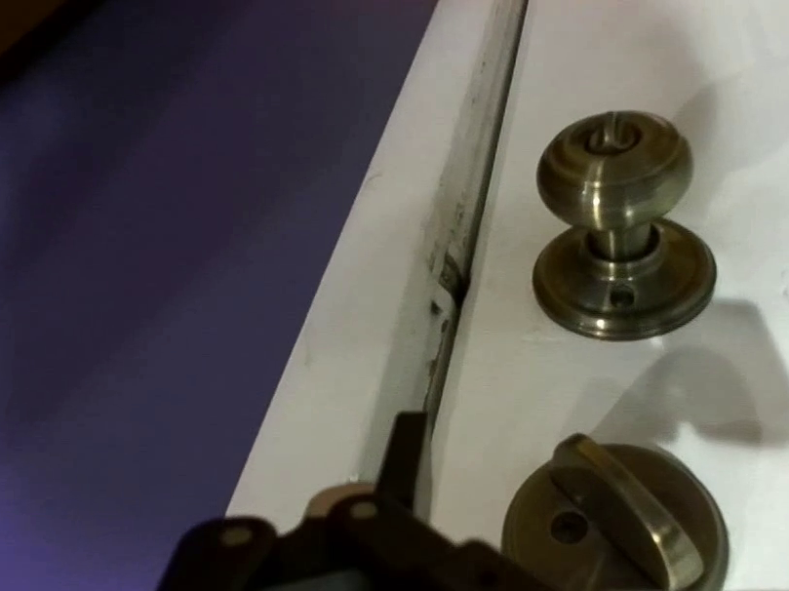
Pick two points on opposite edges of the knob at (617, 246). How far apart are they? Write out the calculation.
Real size ≈ 7.7 cm
Edge pixels: (590, 117), (637, 337)
Size in the image = sqrt((637 - 590)^2 + (337 - 117)^2) = 225 px
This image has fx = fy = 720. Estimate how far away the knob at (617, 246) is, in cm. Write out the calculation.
Depth = focal length * real size / size in the image = 720 * 7.7 / 225 = 24.6 cm
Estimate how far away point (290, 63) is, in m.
0.459
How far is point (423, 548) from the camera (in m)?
0.100
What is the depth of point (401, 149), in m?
0.329
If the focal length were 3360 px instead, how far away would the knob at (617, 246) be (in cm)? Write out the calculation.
Depth = focal length * real size / size in the image = 3360 * 7.7 / 225 = 115.0 cm
